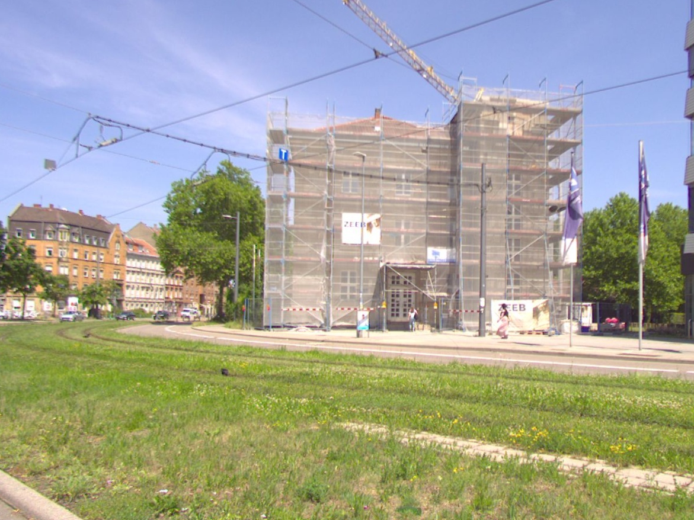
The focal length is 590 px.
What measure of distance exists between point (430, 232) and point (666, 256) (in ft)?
117

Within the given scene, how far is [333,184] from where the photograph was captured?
39.9 meters

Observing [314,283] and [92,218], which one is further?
[314,283]

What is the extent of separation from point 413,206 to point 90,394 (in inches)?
1243

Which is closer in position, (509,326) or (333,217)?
(509,326)

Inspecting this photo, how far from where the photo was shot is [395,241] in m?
40.2

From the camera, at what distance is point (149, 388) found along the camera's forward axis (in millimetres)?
10169

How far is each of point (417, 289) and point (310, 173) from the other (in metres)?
10.3

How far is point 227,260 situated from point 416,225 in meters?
27.9

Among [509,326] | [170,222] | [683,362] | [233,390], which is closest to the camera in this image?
[233,390]

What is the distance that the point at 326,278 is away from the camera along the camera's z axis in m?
39.3

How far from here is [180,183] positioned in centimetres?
6802

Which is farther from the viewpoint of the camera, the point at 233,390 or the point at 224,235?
the point at 224,235

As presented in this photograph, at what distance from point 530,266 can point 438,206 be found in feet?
23.9

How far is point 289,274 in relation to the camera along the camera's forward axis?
1482 inches

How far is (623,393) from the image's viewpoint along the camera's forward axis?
9551mm

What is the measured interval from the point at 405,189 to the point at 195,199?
113ft

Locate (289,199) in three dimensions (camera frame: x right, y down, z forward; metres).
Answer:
(-3.60, -3.72, 38.97)

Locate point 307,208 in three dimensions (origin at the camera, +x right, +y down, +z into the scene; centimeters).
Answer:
(-246, -330, 3973)

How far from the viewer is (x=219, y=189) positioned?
6371 cm

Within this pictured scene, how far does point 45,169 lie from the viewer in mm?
19554

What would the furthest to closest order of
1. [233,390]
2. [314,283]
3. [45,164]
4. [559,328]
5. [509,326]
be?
[314,283]
[559,328]
[509,326]
[45,164]
[233,390]

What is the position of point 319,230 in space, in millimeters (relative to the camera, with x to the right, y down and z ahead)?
(-1691, -1818, 38062)
